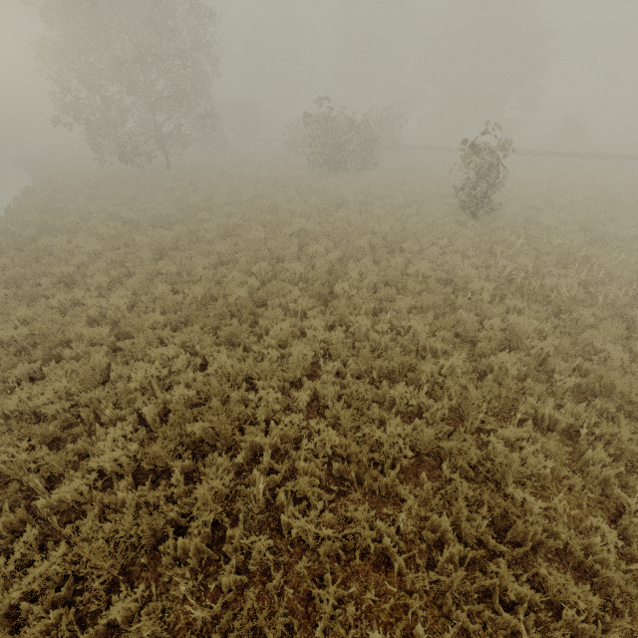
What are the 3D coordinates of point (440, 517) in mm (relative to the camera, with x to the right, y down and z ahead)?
(1551, 2547, 4086)

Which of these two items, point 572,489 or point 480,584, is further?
point 572,489

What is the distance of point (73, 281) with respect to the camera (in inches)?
387

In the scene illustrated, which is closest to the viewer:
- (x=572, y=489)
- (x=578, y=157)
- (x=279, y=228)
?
(x=572, y=489)

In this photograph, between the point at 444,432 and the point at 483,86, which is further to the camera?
the point at 483,86

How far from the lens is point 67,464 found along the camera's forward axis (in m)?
4.93

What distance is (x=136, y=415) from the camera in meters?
5.43

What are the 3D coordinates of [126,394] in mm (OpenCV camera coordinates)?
(-3456, 1348, 5715)

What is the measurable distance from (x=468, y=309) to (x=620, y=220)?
10052 millimetres

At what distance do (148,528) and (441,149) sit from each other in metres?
33.1

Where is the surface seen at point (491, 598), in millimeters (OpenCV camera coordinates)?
(1847, 2986, 3406)

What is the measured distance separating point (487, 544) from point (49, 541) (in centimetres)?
520

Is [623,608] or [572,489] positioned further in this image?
[572,489]

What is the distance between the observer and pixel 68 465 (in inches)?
190

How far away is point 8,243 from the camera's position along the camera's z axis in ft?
42.3

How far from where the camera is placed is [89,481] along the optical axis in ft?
14.0

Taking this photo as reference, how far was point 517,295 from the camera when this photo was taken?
7727 millimetres

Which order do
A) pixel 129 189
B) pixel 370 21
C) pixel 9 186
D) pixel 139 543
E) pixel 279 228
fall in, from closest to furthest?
pixel 139 543 → pixel 279 228 → pixel 129 189 → pixel 9 186 → pixel 370 21

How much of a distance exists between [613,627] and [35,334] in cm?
1092

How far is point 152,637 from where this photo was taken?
3.20m

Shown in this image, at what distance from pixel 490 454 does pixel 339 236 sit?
861 cm

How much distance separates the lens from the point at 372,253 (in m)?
10.9

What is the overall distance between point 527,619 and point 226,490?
3467 mm
